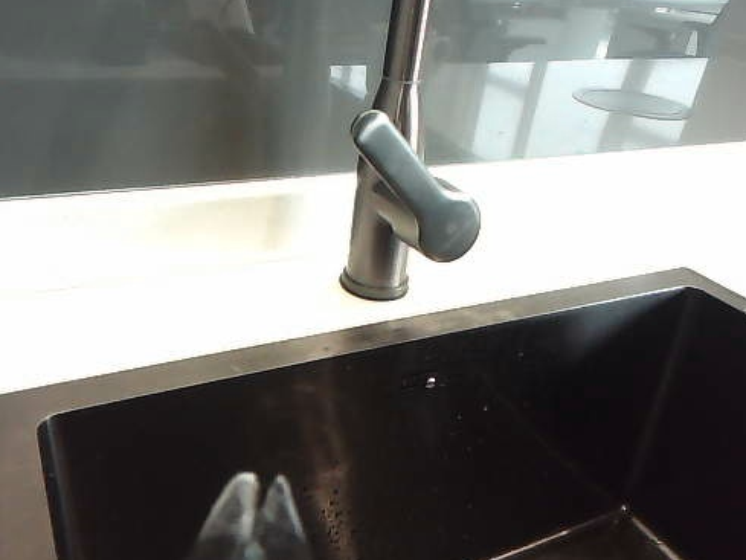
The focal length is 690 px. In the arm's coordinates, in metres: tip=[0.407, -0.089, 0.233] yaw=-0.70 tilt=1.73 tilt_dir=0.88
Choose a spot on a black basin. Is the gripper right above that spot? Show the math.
Black basin: pixel (12, 473)
Spot straight below the gripper: below the picture
Offset right in the picture ~ -0.118 m
Offset up in the picture ~ 0.158 m
Picture right, in the arm's axes = (cos(yaw), sin(yaw)) = (cos(-0.70), sin(-0.70)) = (0.765, -0.644)
Picture up, in the arm's axes = (-sin(yaw), cos(yaw)) = (0.644, 0.765)
Move = offset right * picture right + offset up * picture up = -0.118 * (0.765, -0.644) + 0.158 * (0.644, 0.765) = (0.011, 0.197) m
Goal = tip + move = (0.407, -0.089) + (0.011, 0.197) = (0.418, 0.108) m
Length of the move = sqrt(0.011**2 + 0.197**2) = 0.197 m
Lined up (within 0.02 m)? 0.197 >= 0.02, so no
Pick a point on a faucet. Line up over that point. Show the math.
Faucet: pixel (400, 90)
Spot straight below the gripper: below the picture
Offset right in the picture ~ 0.049 m
Offset up in the picture ~ 0.338 m
Picture right, in the arm's axes = (cos(yaw), sin(yaw)) = (cos(-0.70), sin(-0.70)) = (0.765, -0.644)
Picture up, in the arm's axes = (-sin(yaw), cos(yaw)) = (0.644, 0.765)
Move = offset right * picture right + offset up * picture up = 0.049 * (0.765, -0.644) + 0.338 * (0.644, 0.765) = (0.255, 0.227) m
Goal = tip + move = (0.407, -0.089) + (0.255, 0.227) = (0.662, 0.138) m
Length of the move = sqrt(0.255**2 + 0.227**2) = 0.341 m
Lined up before moving (within 0.02 m)? 0.341 >= 0.02, so no
